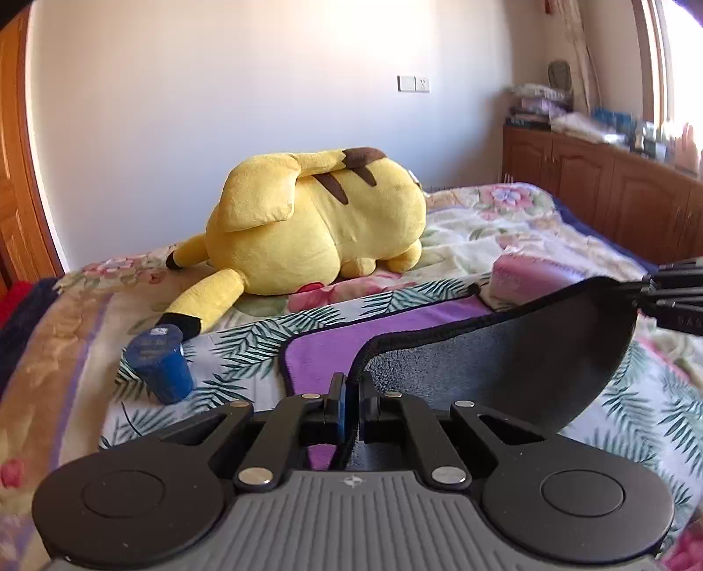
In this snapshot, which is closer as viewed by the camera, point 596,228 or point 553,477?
point 553,477

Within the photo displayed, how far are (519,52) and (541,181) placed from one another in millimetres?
809

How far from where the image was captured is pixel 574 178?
1161 millimetres

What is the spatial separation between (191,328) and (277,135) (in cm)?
115.9

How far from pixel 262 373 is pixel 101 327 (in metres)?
0.320

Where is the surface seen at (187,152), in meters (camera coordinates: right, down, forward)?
(-0.712, -0.647, 1.153)

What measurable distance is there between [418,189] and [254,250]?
0.290 m

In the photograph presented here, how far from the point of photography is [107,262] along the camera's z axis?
61.1 centimetres

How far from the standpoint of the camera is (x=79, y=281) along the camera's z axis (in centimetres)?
51.5

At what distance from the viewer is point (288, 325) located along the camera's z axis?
0.400 m

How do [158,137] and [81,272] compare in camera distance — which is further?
[158,137]

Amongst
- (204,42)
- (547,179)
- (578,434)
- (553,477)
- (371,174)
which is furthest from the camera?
(547,179)

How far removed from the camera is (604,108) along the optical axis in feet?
3.431

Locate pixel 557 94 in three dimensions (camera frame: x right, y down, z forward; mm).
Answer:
(1025, -1065, 1167)

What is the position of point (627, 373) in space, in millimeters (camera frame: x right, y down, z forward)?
(322, 81, 281)

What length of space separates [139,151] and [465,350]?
4.910 ft

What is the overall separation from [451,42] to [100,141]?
1712 millimetres

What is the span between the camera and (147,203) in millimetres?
1197

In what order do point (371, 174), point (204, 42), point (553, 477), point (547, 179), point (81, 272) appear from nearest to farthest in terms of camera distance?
point (553, 477)
point (371, 174)
point (81, 272)
point (204, 42)
point (547, 179)

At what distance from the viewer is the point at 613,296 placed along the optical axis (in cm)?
19.9

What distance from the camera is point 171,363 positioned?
0.890 feet

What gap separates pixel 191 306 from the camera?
38.6 cm

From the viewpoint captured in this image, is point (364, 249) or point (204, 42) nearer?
point (364, 249)
